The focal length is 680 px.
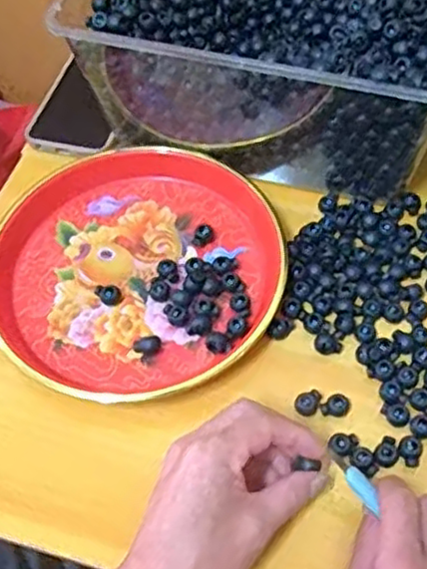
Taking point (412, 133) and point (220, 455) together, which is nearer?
point (220, 455)

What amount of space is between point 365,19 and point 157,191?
0.21m

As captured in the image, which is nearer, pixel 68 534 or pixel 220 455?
pixel 220 455

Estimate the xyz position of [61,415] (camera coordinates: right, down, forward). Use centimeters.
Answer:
(-10.3, 8.8, 47.7)

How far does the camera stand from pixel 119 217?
0.55 m

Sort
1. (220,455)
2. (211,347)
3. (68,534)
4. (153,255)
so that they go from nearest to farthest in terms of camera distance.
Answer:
(220,455)
(68,534)
(211,347)
(153,255)

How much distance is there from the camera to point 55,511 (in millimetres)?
449

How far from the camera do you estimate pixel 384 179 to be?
52.2 centimetres

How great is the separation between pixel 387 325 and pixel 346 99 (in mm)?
164

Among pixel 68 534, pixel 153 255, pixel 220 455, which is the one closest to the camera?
pixel 220 455

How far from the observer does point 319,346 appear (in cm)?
48.3

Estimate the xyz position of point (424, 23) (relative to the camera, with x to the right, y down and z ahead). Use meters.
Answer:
(0.147, -0.183, 0.462)

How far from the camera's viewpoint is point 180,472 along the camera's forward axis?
1.267 feet

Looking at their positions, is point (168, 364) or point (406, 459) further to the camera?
point (168, 364)

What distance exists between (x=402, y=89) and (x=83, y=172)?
266 mm

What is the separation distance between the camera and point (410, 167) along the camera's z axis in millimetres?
507

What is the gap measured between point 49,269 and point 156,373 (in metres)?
0.12

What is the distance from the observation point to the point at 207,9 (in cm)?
55.6

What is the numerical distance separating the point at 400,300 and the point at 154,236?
0.20 metres

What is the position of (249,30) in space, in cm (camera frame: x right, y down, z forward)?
(3.1, -21.6, 57.0)

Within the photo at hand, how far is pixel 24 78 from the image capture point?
94.4 cm

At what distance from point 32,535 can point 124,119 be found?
1.031ft

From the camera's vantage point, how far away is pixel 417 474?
441 mm
